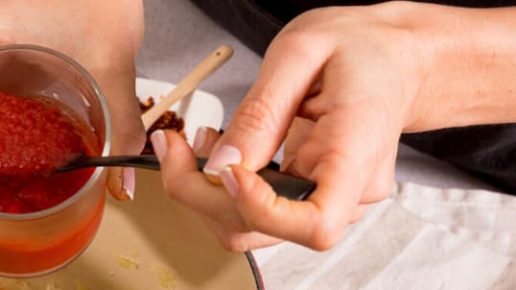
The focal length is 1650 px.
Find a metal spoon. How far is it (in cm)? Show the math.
Location: (152, 163)
Opposite edges: (61, 165), (315, 186)
Size in pixels = sqrt((315 - 61)^2 + (186 - 165)^2) = 255 px
Physical size: about 9.9 cm
Depth = focal length * physical size / size in pixels = 1650 * 9.9 / 255 = 64.1 cm
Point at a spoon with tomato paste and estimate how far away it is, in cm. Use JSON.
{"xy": [59, 145], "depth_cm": 68.7}
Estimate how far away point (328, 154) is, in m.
0.644
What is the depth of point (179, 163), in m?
0.645
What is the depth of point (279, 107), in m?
0.668
